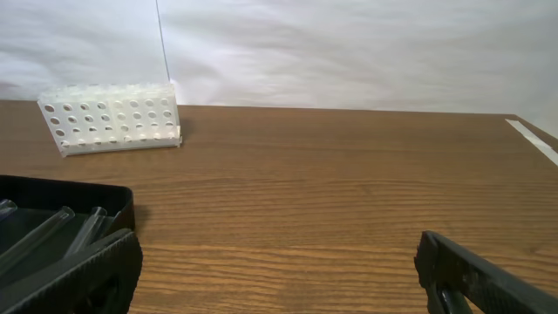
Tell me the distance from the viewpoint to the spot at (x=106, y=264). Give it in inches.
3.2 inches

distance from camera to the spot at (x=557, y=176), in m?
0.450 metres

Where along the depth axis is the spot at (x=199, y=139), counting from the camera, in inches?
19.8 inches

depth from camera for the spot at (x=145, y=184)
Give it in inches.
15.5 inches

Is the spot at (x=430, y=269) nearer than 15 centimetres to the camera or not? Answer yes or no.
Yes

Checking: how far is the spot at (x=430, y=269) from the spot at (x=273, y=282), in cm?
21.2 centimetres

